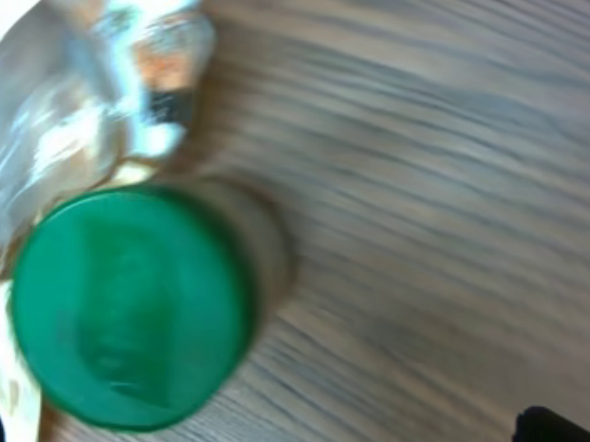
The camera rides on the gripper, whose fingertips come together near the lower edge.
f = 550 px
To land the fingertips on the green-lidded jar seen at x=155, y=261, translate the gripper 2.8 centimeters to the left, 0.7 centimeters up and 5.0 centimeters forward.
